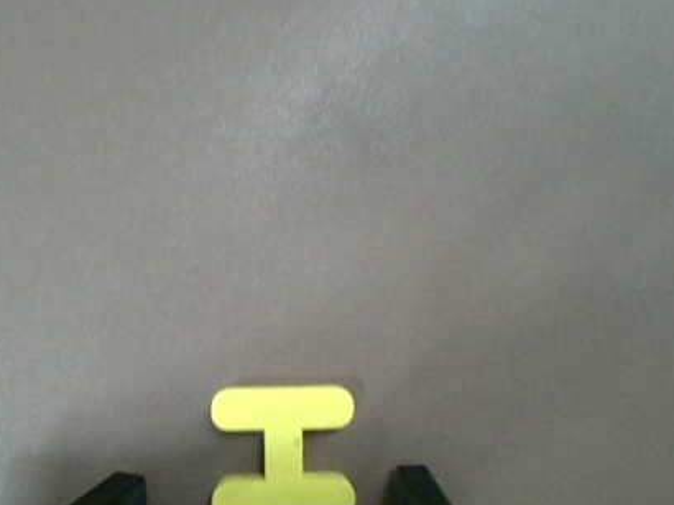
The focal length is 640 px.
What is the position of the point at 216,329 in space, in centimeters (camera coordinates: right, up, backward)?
(-2.8, -1.8, -14.6)

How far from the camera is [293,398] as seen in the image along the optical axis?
0.14m

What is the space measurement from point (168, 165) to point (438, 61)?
0.07m

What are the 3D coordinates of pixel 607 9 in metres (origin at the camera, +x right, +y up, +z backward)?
(0.068, 0.061, -0.163)

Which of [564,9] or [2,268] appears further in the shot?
[564,9]

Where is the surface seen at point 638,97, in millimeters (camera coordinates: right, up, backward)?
(75, 38, -162)

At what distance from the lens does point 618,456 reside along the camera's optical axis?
155 mm

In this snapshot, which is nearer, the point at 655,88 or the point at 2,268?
the point at 2,268

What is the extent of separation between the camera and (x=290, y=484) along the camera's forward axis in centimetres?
13.9

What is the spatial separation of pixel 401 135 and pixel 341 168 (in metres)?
0.02

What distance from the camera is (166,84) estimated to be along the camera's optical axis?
0.15 meters

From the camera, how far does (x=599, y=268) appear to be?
0.517ft

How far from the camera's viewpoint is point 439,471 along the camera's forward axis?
0.15 m

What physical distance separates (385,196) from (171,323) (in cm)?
5.8

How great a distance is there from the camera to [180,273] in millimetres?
146

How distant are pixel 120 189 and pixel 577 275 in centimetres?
11.1

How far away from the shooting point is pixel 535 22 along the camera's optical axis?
0.16 m

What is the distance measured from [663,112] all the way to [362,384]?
0.331 feet

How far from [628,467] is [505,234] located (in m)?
0.06

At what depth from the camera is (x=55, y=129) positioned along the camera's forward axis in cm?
14.5
